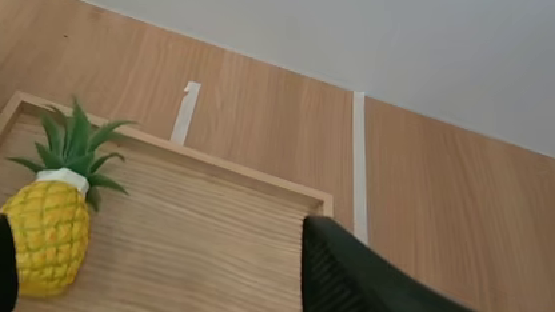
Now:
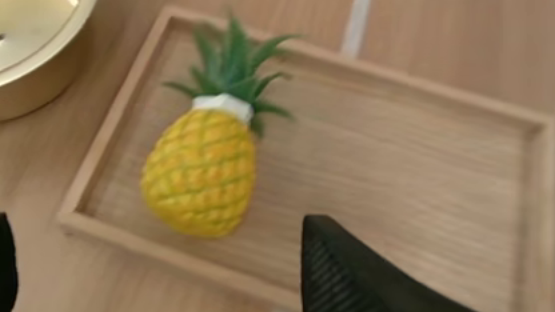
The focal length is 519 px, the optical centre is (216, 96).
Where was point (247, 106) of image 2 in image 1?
[84, 179]
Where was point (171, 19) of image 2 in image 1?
[21, 103]
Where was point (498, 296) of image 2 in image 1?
out of view
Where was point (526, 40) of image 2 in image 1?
[314, 137]
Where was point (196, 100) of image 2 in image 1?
[39, 174]
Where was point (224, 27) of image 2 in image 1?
[69, 113]
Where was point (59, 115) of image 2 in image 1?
out of view
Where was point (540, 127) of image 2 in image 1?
[322, 203]
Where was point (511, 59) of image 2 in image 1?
[303, 151]
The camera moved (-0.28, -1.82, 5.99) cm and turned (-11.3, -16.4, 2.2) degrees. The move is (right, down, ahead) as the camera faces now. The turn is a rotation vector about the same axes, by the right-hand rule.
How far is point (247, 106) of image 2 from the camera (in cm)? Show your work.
In image 1: (84, 179)
Lens distortion: small
With the camera's turn undone = (84, 179) rotated by (11.3, 16.4, -2.2) degrees = (238, 76)
Shift in y = 76 - 106 = -30 px
Pixels from centre = 76 - 96 = -20 px
Depth = (focal length · move down - pixels from centre · move ahead) / shift = (519 · (-1.82) - (-20) · 5.99) / (-30) = (-944.58 - (-119.8)) / (-30) = -824.78 / (-30) = 27.5 cm
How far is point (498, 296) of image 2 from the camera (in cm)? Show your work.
In image 1: out of view, so can't triangulate
Depth ≈ 28.0 cm
